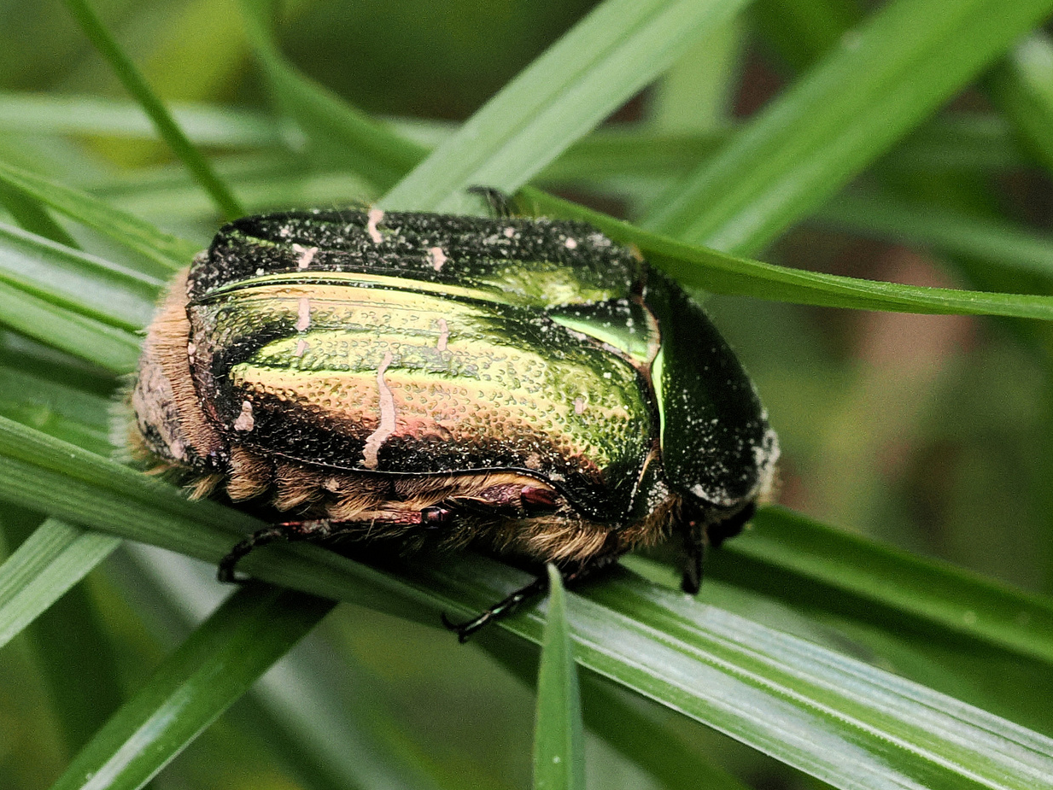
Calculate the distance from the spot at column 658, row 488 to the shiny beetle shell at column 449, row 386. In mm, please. approx. 7 millimetres
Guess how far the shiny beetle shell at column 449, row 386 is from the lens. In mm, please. approx. 30 millimetres
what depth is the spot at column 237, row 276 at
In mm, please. approx. 29 millimetres
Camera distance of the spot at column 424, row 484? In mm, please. approx. 30 millimetres
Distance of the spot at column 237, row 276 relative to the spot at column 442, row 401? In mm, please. approx. 6 millimetres
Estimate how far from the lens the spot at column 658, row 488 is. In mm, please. approx. 34 millimetres
